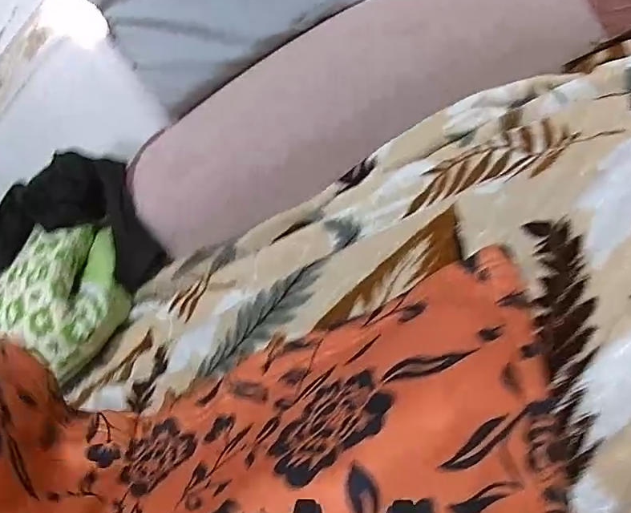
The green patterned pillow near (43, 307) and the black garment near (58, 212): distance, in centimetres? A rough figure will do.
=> 19
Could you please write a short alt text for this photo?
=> A tilted view of patterned fabrics and soft furnishings, with an orange floral cloth in front of a beige leaf-print cover.
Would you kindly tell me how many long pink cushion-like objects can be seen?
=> Just one
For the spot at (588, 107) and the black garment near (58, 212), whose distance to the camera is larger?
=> black garment near (58, 212)
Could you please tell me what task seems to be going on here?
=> It may be handling or folding cloth, as a printed fabric is spread out in the foreground, but no action is clearly visible.
